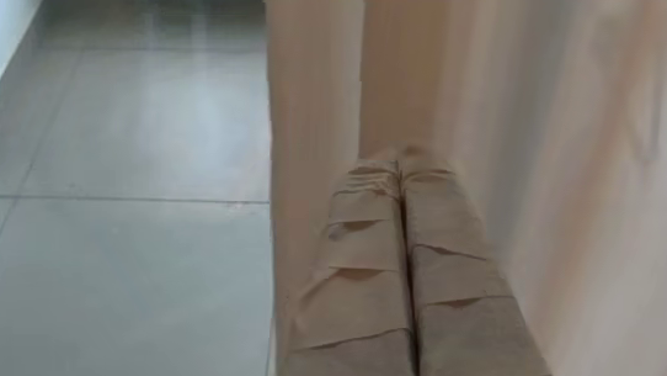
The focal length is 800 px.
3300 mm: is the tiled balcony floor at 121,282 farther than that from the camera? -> no
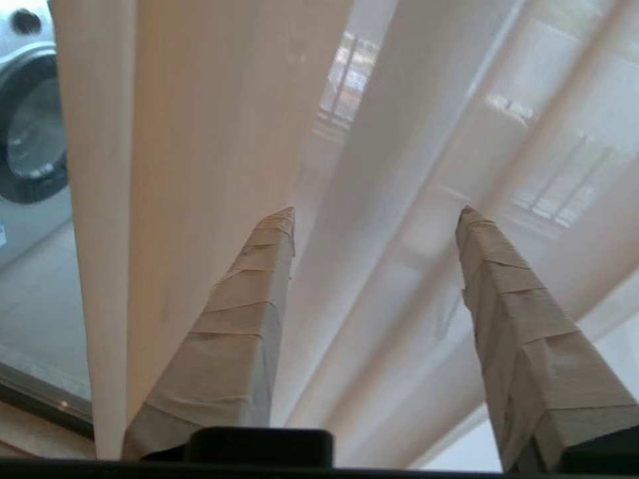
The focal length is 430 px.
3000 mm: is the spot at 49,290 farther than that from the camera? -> no
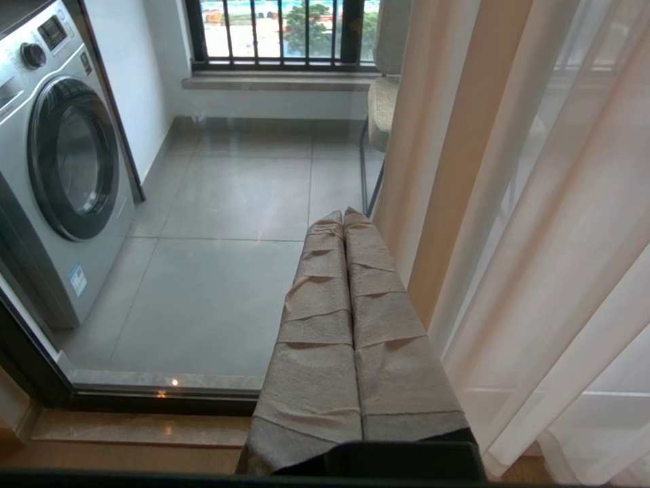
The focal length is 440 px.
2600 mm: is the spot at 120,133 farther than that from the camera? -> no
